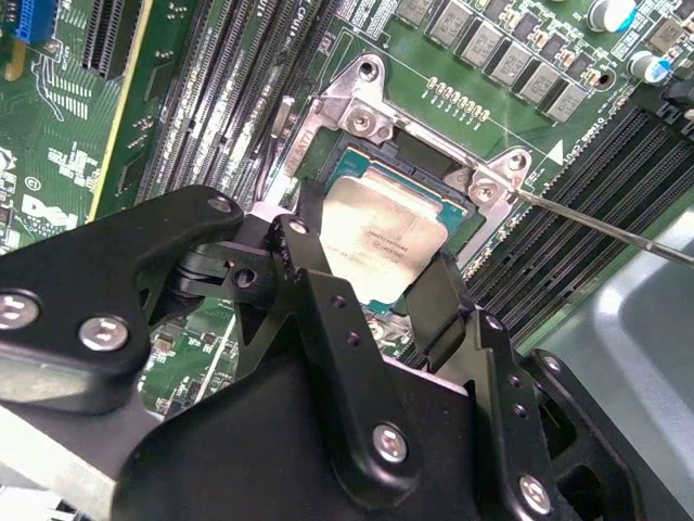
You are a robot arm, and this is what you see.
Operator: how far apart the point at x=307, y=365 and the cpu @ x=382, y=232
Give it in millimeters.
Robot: Roughly 73 millimeters
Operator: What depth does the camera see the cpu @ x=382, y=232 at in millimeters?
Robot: Roughly 142 millimeters
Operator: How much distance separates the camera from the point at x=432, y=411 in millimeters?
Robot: Roughly 82 millimeters
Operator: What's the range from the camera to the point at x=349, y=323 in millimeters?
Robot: Roughly 81 millimeters
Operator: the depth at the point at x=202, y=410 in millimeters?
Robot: Roughly 62 millimeters
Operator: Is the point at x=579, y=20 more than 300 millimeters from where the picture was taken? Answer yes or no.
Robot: No
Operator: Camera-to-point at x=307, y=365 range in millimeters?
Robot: Roughly 77 millimeters
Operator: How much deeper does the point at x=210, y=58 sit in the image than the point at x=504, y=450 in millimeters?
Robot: Roughly 51 millimeters
